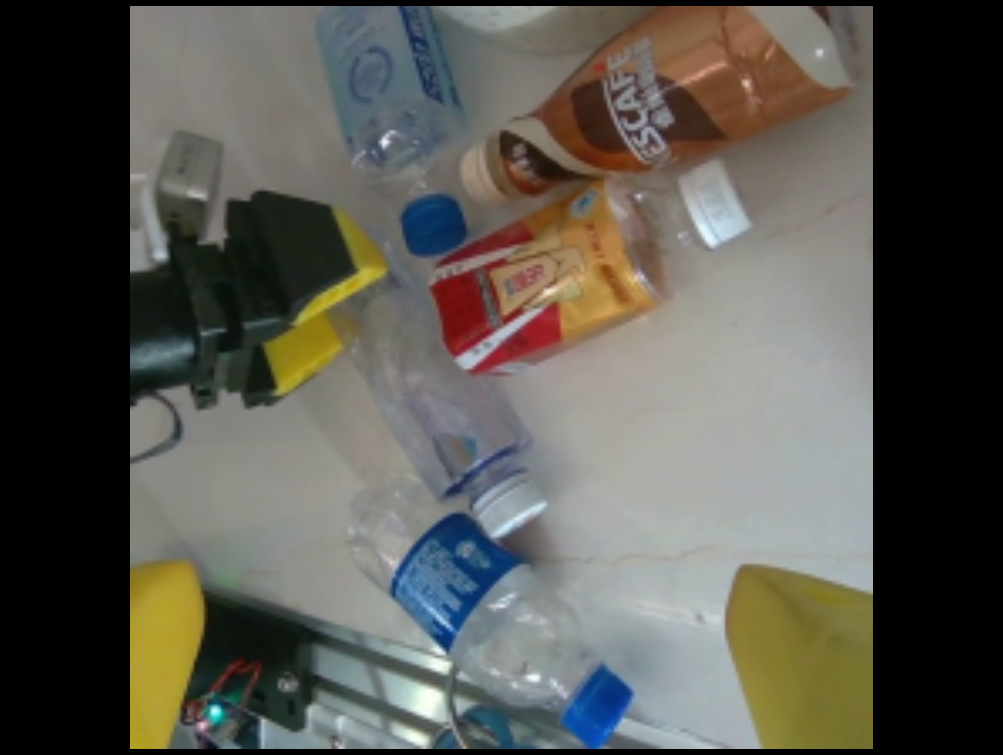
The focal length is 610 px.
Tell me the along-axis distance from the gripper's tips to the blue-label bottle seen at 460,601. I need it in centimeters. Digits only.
12.7
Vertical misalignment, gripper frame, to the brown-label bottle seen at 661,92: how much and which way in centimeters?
up by 6.6
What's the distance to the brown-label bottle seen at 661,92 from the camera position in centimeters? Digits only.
21.7
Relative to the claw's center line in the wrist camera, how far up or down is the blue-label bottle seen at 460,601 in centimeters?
down by 13.8
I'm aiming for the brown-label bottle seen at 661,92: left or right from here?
right
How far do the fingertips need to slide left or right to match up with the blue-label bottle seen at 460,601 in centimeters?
left by 0.1
